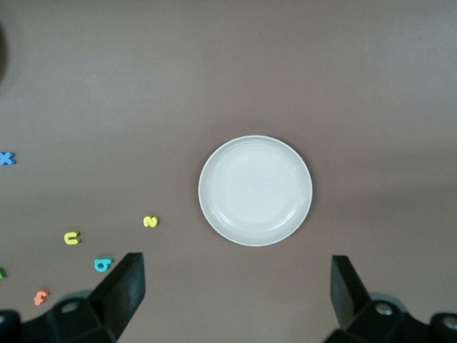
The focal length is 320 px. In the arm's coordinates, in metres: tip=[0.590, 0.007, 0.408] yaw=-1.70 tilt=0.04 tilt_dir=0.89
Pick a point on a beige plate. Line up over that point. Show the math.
Beige plate: at (255, 189)
Where the gripper would land: (260, 157)
Error right in the image ≈ -0.011 m
Error up in the image ≈ -0.058 m
Image right, in the arm's axes = (cos(yaw), sin(yaw)) = (cos(-1.70), sin(-1.70)) = (-0.129, -0.992)
Image up, in the arm's axes = (-sin(yaw), cos(yaw)) = (0.992, -0.129)
Move = error right × image right + error up × image up = -0.011 × (-0.129, -0.992) + (-0.058) × (0.992, -0.129) = (-0.056, 0.018) m
New position = tip + move = (0.590, 0.007) + (-0.056, 0.018) = (0.534, 0.025) m
Distance to move = √((-0.056)² + 0.018²) = 0.059 m
Lined up to begin with (within 0.02 m)? 0.059 ≥ 0.02, so no
